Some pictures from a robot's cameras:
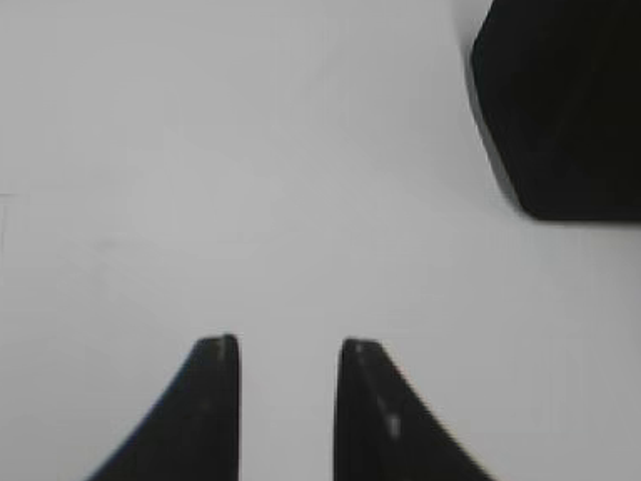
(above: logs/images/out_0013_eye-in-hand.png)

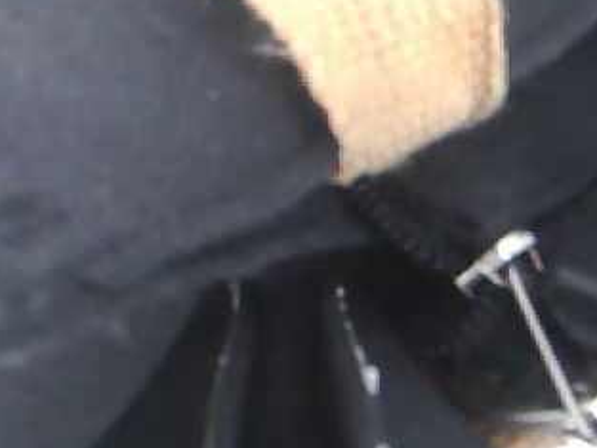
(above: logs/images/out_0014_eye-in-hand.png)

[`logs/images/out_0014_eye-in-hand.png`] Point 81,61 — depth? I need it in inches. ~4.7 inches
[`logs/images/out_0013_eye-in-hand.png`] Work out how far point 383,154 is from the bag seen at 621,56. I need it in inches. ~4.7 inches
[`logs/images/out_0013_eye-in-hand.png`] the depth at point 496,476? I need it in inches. ~12.7 inches
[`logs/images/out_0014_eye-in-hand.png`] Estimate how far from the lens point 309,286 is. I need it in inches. ~4.7 inches
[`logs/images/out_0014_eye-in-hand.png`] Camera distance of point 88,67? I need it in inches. ~4.7 inches
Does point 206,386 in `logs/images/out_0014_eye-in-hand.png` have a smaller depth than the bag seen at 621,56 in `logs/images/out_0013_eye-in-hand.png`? yes
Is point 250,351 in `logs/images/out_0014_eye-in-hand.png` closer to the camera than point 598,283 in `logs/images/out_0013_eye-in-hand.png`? yes
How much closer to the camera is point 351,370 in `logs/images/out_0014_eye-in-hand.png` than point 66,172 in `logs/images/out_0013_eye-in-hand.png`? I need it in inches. 11.1 inches
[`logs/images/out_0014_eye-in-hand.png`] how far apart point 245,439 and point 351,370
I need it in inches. ~0.5 inches
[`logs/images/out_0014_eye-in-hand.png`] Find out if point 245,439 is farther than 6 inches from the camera no
